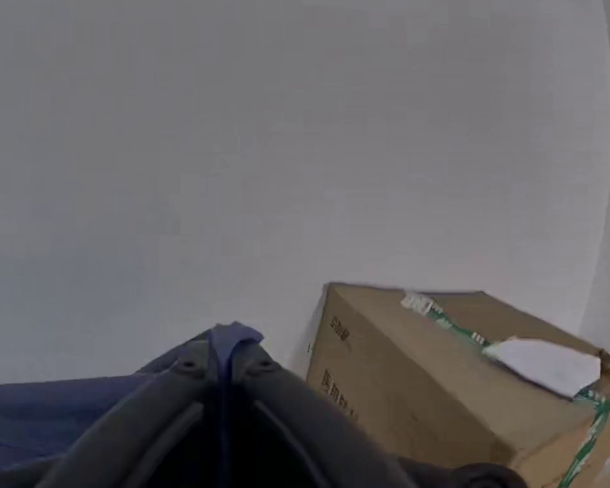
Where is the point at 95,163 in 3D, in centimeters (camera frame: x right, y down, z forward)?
(-43.0, -16.2, 65.7)

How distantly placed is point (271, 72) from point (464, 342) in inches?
26.56

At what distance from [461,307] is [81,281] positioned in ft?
2.963

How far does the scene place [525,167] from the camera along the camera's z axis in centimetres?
100.9

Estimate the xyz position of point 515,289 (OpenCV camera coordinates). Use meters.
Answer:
(0.690, 0.164, 1.094)

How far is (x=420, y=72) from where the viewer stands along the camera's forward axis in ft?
2.766

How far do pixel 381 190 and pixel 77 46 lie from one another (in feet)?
2.521

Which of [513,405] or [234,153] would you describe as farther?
[234,153]

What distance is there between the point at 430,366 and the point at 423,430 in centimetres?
10.0

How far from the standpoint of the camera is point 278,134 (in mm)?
774

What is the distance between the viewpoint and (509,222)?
102.8 cm

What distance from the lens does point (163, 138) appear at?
2.281 ft

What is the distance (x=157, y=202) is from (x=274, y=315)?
0.384 m

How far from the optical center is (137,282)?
0.746 m

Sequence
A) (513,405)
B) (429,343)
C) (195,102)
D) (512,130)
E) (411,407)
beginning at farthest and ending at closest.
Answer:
1. (512,130)
2. (195,102)
3. (429,343)
4. (411,407)
5. (513,405)

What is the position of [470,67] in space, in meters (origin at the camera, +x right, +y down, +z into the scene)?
(0.480, -0.456, 0.883)

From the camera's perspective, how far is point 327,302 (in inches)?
35.41

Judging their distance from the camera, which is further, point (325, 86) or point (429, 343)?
point (325, 86)

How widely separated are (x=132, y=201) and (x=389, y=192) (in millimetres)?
596

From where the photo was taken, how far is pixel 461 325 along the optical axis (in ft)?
2.471

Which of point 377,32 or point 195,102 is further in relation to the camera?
point 377,32

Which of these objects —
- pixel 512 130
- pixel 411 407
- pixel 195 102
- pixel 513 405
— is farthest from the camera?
pixel 512 130

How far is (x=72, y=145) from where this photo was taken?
63.1 centimetres
